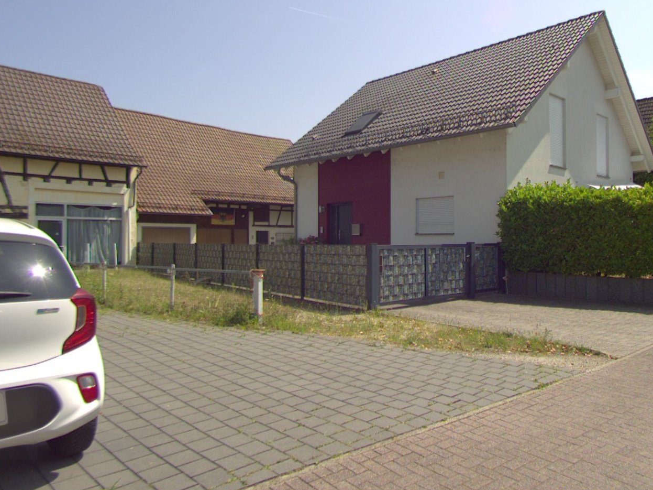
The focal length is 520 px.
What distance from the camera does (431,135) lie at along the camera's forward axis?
14.3 m

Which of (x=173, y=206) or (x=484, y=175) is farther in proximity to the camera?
(x=173, y=206)

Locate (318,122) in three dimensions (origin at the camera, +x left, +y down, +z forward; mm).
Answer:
(309, -5106, 22628)

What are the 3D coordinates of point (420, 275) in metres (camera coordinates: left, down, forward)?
(-2.07, 0.65, 11.32)

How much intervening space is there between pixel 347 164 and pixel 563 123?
727 cm

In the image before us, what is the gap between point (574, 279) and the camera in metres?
12.1

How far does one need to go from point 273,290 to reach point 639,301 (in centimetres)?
881

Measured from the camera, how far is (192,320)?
8.58 m

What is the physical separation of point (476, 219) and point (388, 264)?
477 cm

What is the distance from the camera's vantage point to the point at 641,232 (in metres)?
10.6

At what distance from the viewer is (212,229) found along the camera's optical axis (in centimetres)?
2999

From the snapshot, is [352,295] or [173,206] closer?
[352,295]

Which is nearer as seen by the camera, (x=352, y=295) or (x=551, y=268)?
(x=352, y=295)

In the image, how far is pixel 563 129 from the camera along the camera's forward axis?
15.7 metres

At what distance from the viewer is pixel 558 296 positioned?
475 inches

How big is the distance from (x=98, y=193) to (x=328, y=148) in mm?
10686

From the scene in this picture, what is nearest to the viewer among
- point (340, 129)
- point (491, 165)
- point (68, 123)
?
point (491, 165)

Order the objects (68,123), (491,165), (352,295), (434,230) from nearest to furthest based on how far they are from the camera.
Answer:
(352,295) < (491,165) < (434,230) < (68,123)

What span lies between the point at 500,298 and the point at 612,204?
323 cm

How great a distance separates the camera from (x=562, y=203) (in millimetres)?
11936

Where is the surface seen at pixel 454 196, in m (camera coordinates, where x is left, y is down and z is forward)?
(-3.77, -1.36, 14.93)

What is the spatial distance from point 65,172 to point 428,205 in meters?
15.0

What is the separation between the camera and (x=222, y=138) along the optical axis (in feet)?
111
